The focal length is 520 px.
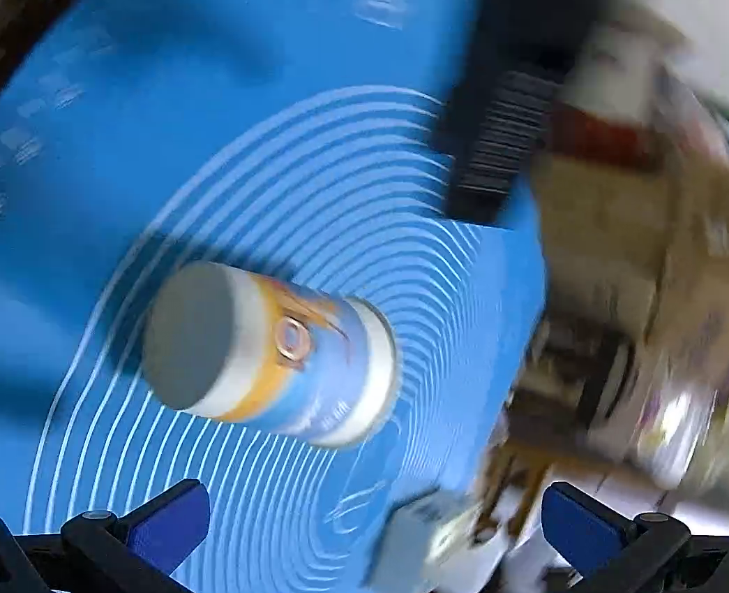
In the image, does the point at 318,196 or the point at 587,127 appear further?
the point at 587,127

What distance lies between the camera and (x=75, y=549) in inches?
2.77

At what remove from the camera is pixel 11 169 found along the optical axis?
12.9 cm

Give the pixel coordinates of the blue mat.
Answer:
(37, 170)

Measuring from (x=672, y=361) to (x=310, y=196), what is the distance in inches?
36.26

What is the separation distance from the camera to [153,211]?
0.18m

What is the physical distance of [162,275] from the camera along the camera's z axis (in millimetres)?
195

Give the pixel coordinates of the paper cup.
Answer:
(274, 358)

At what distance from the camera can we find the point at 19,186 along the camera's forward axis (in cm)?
13.3

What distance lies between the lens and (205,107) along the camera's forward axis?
0.620 feet

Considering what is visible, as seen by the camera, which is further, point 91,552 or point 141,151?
point 141,151

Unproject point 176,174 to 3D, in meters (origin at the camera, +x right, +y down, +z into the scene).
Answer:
(-0.072, -0.048, 0.188)

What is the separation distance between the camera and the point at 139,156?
0.560 ft

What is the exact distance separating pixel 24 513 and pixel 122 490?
0.163 feet

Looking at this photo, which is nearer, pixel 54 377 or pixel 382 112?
pixel 54 377

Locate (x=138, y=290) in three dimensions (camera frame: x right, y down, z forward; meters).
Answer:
(-0.086, -0.004, 0.186)

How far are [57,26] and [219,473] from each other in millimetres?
218

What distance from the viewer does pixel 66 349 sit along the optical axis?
163 mm

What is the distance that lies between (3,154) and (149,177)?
0.06 metres
